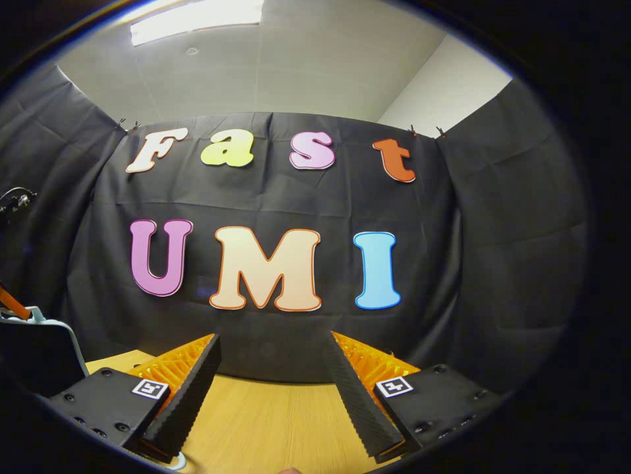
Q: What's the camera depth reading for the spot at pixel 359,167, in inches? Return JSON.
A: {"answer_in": 34.5}
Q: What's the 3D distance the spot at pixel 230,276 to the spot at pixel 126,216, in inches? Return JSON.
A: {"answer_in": 20.9}
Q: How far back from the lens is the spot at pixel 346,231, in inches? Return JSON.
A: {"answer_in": 30.7}
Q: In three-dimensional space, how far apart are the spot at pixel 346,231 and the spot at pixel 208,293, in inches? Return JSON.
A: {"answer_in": 21.5}
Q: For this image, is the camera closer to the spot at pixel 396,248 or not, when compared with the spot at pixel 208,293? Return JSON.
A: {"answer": false}
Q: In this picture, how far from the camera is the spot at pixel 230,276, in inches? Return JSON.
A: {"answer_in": 24.9}
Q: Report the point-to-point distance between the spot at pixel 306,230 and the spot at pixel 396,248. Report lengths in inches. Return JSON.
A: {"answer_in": 14.1}
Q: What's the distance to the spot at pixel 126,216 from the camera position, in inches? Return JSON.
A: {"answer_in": 23.1}
